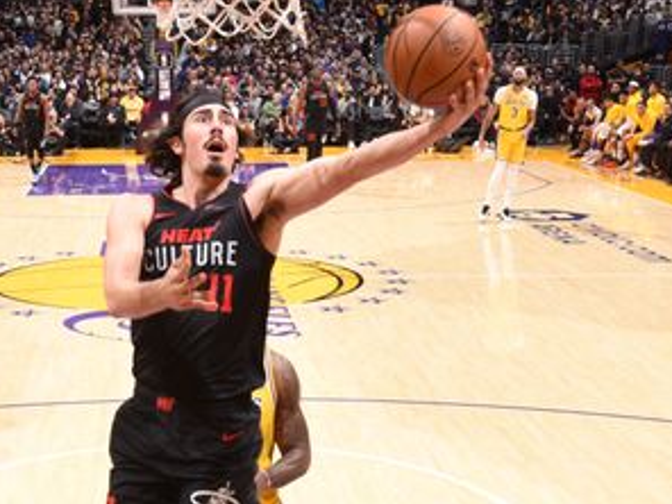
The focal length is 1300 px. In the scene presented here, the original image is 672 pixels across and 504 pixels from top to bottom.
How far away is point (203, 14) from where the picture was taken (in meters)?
11.1

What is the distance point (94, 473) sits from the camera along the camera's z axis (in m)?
7.01

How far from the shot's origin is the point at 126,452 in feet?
11.7

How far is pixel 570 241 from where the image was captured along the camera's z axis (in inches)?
600

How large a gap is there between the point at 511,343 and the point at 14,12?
932 inches

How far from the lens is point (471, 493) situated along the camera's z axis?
6821 millimetres

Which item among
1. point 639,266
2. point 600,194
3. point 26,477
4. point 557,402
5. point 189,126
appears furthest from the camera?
point 600,194

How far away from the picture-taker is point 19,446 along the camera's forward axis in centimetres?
746

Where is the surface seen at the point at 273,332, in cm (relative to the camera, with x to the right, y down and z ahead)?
(-50, 65, 1043)

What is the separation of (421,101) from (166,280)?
2.97 ft

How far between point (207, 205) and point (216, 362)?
1.38 ft

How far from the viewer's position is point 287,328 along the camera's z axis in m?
10.6

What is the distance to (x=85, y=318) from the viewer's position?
35.8ft

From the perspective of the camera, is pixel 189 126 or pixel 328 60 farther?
pixel 328 60

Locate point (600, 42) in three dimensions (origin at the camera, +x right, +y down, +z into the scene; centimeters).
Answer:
(591, -467, 3069)

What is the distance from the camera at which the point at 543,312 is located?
1149 cm

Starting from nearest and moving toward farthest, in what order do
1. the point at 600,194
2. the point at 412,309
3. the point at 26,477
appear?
the point at 26,477
the point at 412,309
the point at 600,194

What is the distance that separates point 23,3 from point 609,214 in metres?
18.8

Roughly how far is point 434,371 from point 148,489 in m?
5.96

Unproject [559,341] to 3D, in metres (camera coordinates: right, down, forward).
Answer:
(1.74, 0.71, 10.39)

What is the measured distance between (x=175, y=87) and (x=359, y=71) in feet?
15.0

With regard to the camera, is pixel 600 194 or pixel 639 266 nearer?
pixel 639 266

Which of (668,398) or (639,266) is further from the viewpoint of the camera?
(639,266)
